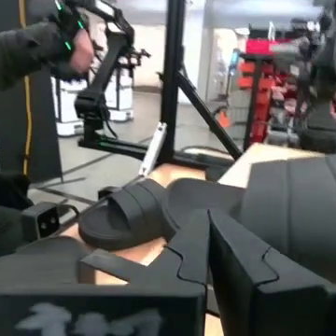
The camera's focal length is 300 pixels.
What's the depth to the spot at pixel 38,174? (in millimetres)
2391 millimetres
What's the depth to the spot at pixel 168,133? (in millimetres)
762 millimetres
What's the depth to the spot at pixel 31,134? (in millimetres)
2228 millimetres
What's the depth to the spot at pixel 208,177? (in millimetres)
697 millimetres
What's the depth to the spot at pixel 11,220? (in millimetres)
826 millimetres
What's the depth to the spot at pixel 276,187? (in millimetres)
161 millimetres
